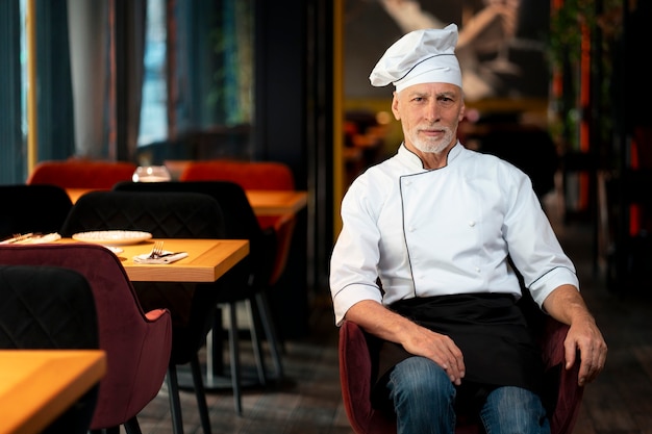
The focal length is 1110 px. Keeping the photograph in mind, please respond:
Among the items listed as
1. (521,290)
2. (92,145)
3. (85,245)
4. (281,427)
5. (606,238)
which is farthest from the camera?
(606,238)

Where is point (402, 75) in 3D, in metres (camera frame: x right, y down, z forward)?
(0.20, -0.37, 2.90)

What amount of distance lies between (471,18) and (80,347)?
1250 cm

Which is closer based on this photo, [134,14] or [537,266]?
[537,266]

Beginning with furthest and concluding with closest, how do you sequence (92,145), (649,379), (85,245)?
(92,145)
(649,379)
(85,245)

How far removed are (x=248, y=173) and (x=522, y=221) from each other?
8.92 ft

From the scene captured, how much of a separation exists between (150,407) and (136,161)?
2.42 metres

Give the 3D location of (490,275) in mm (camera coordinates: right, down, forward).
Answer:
(415, 148, 2803)

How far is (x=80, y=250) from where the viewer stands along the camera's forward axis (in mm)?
2484

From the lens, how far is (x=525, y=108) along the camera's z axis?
564 inches

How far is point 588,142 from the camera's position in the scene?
10.5 metres

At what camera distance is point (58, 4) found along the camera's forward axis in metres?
5.85

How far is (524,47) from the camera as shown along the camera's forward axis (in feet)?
46.9

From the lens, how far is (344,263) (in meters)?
2.76

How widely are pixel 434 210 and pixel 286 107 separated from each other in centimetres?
296

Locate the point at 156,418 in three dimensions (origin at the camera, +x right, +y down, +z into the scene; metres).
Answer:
(-0.63, 0.76, 4.15)

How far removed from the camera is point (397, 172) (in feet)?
9.51

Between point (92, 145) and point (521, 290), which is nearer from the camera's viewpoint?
point (521, 290)

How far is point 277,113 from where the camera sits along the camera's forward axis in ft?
18.7

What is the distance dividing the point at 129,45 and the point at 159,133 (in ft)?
2.09

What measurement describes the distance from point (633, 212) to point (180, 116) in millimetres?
3253

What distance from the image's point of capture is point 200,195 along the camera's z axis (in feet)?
12.0

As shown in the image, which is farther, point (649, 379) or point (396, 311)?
point (649, 379)
